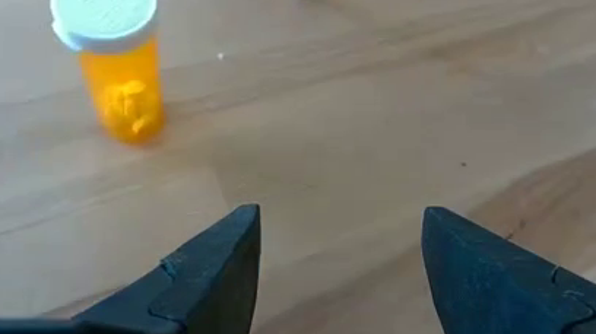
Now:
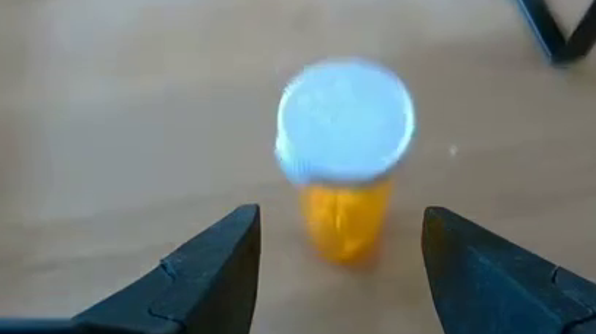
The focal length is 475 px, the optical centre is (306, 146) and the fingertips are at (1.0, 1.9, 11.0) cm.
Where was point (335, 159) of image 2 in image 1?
[99, 31]
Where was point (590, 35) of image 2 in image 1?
out of view
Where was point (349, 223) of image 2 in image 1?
[135, 109]
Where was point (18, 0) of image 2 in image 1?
out of view
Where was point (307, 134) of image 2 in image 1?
[75, 15]
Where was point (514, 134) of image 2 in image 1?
[267, 41]
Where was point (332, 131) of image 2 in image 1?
[96, 13]
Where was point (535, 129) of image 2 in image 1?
[282, 37]
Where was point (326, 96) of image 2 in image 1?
out of view
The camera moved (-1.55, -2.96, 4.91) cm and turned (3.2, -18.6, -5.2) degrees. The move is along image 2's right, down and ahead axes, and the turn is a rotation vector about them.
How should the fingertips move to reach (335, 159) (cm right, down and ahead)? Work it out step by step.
Match in image 1: (99, 31)
Lens distortion: small
Corrected for the turn = (99, 31) rotated by (-3.2, 18.6, 5.2) degrees = (275, 57)
Parallax in y = 57 - 159 = -102 px
Pixels from centre = 57 - 146 = -89 px
Depth = (focal length * move down - pixels from centre * move ahead) / parallax = (475 * (-2.96) - (-89) * 4.91) / (-102) = (-1406 - (-436.99)) / (-102) = -969.01 / (-102) = 9.5 cm
Right of the camera = (x - centre x) * depth / focal length = (335 - 306) * 9.5 / 475 = 0.6 cm
Down from the camera = (y - centre y) * depth / focal length = (159 - 146) * 9.5 / 475 = 0.3 cm
From the fingertips = (right, down, depth) - fingertips = (0.6, 0.3, 9.5) - (1.0, 1.9, 11.0) = (-0.4, -1.6, -1.5) cm
Between the fingers? no
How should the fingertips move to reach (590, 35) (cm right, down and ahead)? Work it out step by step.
Match in image 1: out of view, so can't triangulate
Estimated depth: about 16.1 cm
Right of the camera = (x - centre x) * depth / focal length = (590 - 306) * 16.1 / 475 = 9.6 cm
Down from the camera = (y - centre y) * depth / focal length = (35 - 146) * 16.1 / 475 = -3.8 cm
From the fingertips = (right, down, depth) - fingertips = (9.6, -3.8, 16.1) - (1.0, 1.9, 11.0) = (8.6, -5.7, 5.1) cm
Between the fingers? no
